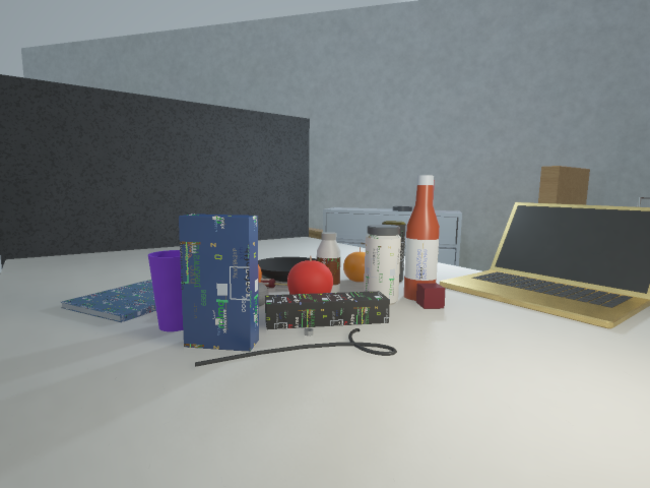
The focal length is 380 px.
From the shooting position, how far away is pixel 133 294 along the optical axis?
0.69 m

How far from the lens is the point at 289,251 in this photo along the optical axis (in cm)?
124.6

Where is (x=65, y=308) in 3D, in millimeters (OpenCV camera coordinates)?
(-433, 108, 639)

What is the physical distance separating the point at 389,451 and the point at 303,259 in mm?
670

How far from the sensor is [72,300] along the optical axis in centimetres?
65.2

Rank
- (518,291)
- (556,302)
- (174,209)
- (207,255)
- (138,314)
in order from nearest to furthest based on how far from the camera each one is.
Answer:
(207,255), (138,314), (556,302), (518,291), (174,209)

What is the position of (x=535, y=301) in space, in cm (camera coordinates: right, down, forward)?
(37.5, 10.2, 68.2)

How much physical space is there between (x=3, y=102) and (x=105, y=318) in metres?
0.81

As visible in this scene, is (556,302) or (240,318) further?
(556,302)

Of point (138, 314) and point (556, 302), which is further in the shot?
point (556, 302)

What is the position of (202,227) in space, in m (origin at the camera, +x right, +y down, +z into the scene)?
(-0.149, -0.020, 0.469)

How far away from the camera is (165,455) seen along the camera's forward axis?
296mm

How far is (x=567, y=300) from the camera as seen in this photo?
27.21 inches

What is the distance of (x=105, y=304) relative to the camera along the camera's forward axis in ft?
2.08

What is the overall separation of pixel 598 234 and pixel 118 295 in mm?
966

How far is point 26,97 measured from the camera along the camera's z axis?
103.1 centimetres

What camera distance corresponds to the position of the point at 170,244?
4.268 ft

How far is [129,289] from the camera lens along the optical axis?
0.73 m

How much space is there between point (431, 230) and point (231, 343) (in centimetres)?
40.4

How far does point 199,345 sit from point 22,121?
96.4 cm

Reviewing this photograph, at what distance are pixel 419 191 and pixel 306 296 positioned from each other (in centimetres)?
29.0

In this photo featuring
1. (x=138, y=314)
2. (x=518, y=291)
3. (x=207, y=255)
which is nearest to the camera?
(x=207, y=255)

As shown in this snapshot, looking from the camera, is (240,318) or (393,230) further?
(393,230)
